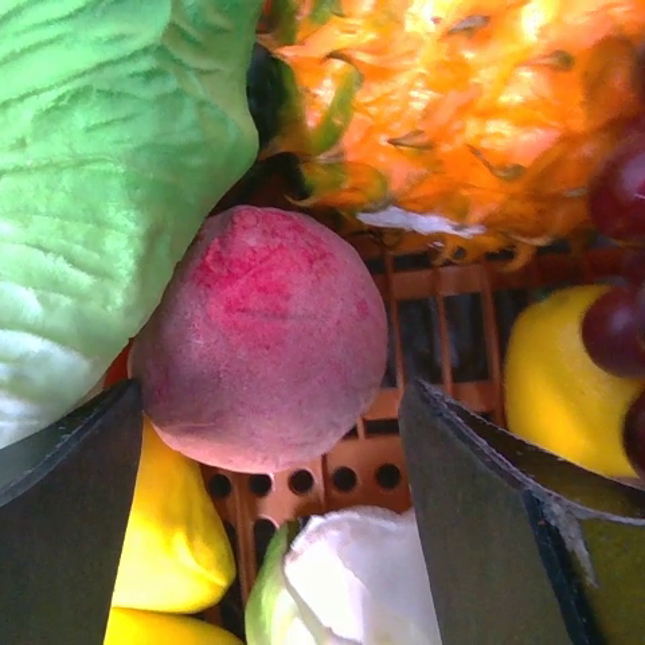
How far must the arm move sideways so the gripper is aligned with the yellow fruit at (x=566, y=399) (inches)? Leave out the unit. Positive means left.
-2.7
